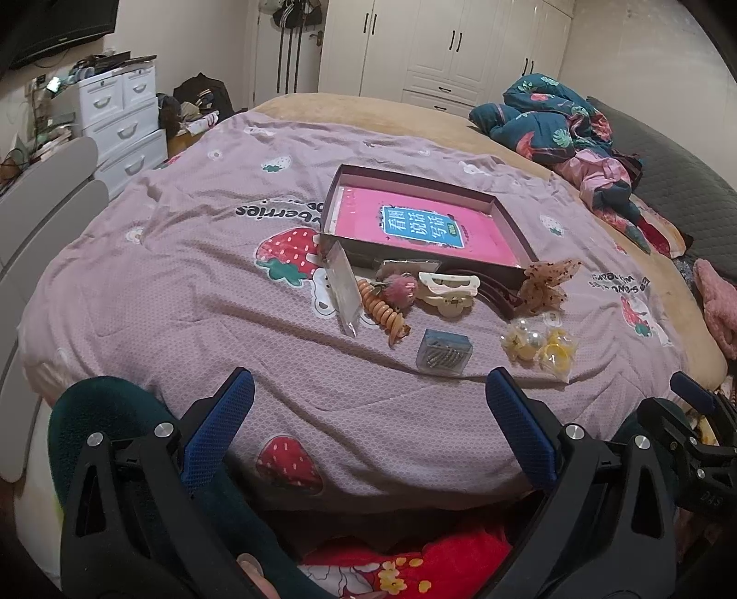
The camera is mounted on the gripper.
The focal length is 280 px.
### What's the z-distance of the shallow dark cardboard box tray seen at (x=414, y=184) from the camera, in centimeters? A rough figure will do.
Around 49 cm.

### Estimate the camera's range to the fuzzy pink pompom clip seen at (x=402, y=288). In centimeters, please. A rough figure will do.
Around 28 cm.

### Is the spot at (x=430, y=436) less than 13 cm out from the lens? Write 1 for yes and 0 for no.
0

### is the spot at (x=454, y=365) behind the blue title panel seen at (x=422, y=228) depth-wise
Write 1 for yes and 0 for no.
0

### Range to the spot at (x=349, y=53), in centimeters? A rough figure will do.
Around 190 cm.

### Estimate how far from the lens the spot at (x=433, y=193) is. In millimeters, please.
Around 493 mm.

